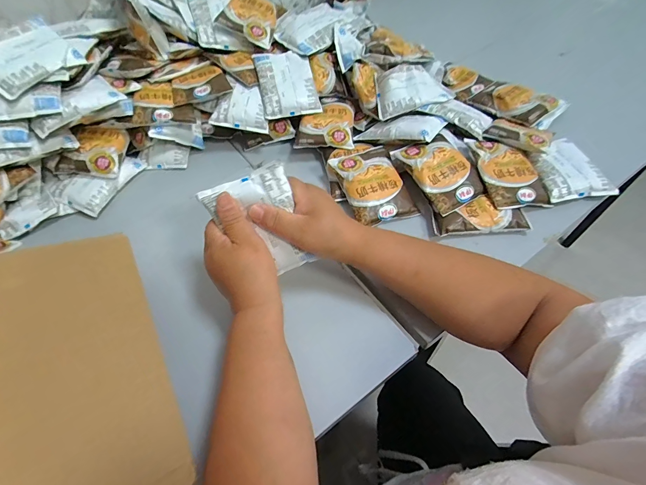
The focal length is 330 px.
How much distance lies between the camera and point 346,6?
785 millimetres

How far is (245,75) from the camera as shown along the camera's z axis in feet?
1.867

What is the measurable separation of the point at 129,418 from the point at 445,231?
0.403 metres

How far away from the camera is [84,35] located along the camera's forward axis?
20.49 inches

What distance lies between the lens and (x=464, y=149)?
0.506m

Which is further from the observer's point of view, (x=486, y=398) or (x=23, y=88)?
(x=486, y=398)

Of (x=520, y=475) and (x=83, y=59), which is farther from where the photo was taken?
(x=83, y=59)

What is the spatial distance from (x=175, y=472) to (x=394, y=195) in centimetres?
40.3

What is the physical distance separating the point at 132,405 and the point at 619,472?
0.363 metres

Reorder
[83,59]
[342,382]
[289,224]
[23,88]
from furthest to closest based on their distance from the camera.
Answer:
[83,59] > [23,88] > [342,382] > [289,224]

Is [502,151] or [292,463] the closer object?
[292,463]

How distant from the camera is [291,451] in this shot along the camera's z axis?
27.2 centimetres

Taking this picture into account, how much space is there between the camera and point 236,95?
56.0 centimetres

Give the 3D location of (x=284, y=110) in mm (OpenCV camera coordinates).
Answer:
(-64, -221, 556)

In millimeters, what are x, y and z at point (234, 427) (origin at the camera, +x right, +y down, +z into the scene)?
(-73, 152, 273)

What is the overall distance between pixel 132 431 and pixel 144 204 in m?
0.364

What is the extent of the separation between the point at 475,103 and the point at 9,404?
2.342 ft

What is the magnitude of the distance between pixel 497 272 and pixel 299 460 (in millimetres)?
262

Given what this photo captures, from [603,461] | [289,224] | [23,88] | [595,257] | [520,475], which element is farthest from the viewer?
[595,257]

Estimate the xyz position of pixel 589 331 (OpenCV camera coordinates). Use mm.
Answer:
(205, 69, 256)

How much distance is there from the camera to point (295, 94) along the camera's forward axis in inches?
22.01

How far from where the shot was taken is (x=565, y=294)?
327 millimetres

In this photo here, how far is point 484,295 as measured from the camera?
1.095 feet
